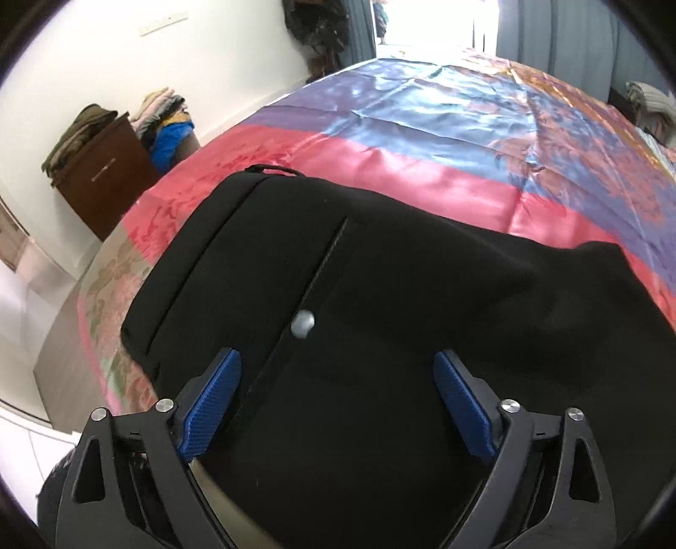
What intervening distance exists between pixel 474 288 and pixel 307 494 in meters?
0.141

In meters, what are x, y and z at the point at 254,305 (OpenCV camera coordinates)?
(-0.048, 0.016, 0.153)

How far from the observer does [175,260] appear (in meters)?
0.186

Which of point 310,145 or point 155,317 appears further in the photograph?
point 310,145

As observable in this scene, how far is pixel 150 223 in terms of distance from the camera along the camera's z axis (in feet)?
0.880

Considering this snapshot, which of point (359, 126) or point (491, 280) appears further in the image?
point (359, 126)

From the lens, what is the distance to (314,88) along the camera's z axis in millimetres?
456

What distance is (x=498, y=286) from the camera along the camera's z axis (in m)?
0.129

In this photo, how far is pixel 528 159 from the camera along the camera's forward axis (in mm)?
241

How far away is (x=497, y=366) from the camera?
0.370 ft

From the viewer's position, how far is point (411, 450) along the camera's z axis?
0.101 meters

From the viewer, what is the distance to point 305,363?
5.25 inches

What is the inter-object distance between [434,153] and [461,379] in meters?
0.254

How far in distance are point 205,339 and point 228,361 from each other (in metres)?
0.051

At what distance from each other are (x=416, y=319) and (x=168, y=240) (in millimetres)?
258

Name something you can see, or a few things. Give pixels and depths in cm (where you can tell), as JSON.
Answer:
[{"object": "colourful satin cover", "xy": [444, 139], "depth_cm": 27.3}, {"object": "brown cabinet", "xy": [105, 186]}]

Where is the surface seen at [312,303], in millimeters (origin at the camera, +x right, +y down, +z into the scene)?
(-13, 14, 148)

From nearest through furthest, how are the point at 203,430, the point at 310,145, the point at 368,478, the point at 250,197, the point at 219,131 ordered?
the point at 203,430 → the point at 368,478 → the point at 250,197 → the point at 310,145 → the point at 219,131
